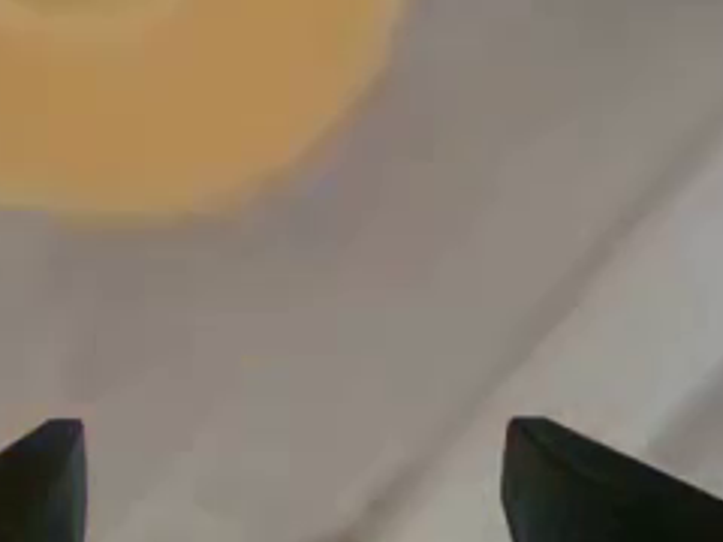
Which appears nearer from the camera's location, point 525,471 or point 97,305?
point 525,471

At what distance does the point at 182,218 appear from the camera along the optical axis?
0.193 metres

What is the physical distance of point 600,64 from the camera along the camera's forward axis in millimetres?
211

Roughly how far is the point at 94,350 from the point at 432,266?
2.89 inches

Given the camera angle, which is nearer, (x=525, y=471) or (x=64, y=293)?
(x=525, y=471)

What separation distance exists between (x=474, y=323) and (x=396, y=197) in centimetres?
3.5

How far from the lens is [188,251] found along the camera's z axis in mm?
196

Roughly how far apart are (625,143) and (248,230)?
0.269 feet

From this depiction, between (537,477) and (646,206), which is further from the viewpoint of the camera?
(646,206)

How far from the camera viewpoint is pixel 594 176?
0.714 ft

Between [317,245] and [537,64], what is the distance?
0.189ft

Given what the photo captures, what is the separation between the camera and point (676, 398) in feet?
0.787

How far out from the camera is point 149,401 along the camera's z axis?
203mm

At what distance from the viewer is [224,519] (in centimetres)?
21.6

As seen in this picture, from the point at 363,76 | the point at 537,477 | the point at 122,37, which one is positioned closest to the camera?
the point at 537,477

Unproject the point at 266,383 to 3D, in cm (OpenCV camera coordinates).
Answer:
(-2.1, 2.4, 20.9)

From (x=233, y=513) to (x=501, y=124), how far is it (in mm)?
102

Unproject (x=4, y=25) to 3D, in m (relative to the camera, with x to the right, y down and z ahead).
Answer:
(-0.066, -0.046, 0.174)

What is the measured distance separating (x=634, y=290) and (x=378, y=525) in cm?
7.8

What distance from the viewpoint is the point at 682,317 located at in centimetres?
23.4

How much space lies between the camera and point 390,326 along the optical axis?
21.4 cm

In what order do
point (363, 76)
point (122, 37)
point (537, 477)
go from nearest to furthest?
1. point (537, 477)
2. point (363, 76)
3. point (122, 37)

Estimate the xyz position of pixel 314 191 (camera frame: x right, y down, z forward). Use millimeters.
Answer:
(-10, -16, 200)
